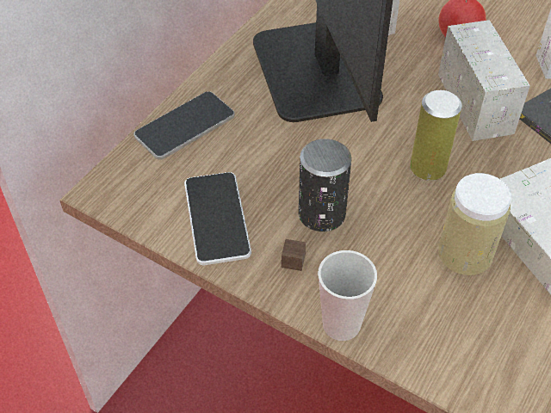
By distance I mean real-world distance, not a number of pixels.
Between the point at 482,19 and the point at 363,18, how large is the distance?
401 mm

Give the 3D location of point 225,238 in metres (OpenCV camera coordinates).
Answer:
(-0.068, 0.044, 1.089)

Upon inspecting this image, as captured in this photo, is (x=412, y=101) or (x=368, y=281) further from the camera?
(x=412, y=101)

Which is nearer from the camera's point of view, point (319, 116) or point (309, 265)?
point (309, 265)

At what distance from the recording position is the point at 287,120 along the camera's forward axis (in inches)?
48.69

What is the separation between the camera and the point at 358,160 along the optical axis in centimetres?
119.1

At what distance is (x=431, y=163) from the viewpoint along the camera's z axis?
1.133 metres

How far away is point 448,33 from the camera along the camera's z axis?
1.234m

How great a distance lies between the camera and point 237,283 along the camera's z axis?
1053 mm

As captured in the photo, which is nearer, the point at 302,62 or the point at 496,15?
the point at 302,62

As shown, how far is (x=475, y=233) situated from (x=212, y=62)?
56.0 centimetres

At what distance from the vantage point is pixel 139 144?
1.213 meters

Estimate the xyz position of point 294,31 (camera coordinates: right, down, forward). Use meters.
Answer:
(0.031, -0.296, 1.365)

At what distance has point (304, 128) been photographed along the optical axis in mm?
1233

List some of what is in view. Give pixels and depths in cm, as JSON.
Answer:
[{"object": "can", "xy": [324, 184], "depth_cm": 102.5}, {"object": "phone", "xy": [217, 218], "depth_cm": 111.1}]

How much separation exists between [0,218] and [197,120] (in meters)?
1.101

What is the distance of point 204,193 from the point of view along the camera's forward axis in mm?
1140

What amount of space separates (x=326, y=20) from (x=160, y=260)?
421mm
